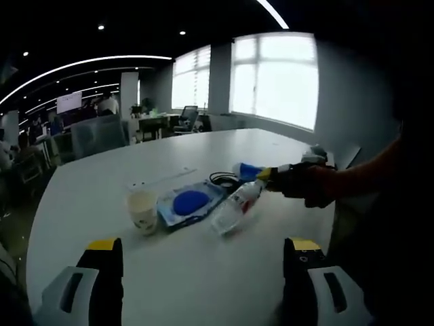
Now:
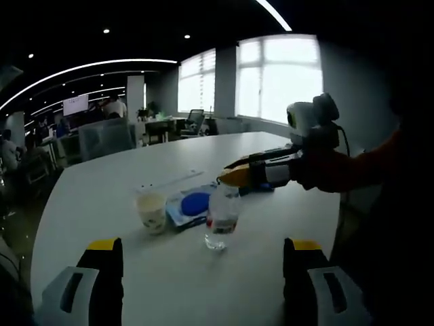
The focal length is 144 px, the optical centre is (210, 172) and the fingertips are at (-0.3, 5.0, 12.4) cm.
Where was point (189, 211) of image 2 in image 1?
[181, 210]
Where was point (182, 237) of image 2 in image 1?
[175, 237]
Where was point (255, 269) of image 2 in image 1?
[253, 269]
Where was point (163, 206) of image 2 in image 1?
[154, 205]
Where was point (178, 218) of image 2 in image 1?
[169, 218]
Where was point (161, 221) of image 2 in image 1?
[153, 221]
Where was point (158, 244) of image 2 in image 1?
[149, 245]
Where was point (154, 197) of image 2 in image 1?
[146, 196]
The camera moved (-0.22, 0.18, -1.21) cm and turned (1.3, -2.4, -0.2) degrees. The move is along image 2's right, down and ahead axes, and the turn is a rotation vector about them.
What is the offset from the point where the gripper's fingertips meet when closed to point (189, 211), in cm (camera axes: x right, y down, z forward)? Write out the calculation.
Match in image 1: (181, 210)
Lens distortion: small
Without the rotation = (181, 210) rotated by (-1.3, 2.4, 0.2) degrees = (187, 213)
Shift in x = 187 - 189 = -2 px, too small to triangulate
Depth ≈ 37.7 cm
Right of the camera ≈ -5.8 cm
Down from the camera ≈ 10.7 cm
Offset = (right, down, depth) - fingertips = (-5.8, 10.7, 37.7) - (-0.3, 5.0, 12.4) = (-5.5, 5.7, 25.3) cm
Between the fingers? no
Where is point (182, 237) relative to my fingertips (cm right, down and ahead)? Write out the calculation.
Match in image 1: (175, 237)
Lens distortion: small
Without the rotation = (175, 237) rotated by (-1.3, 2.4, 0.2) degrees = (181, 240)
Shift in y = 240 - 237 = 3 px, too small to triangulate
Depth ≈ 31.3 cm
Right of the camera ≈ -6.7 cm
Down from the camera ≈ 15.5 cm
Offset = (right, down, depth) - fingertips = (-6.7, 15.5, 31.3) - (-0.3, 5.0, 12.4) = (-6.4, 10.5, 18.9) cm
Between the fingers? no
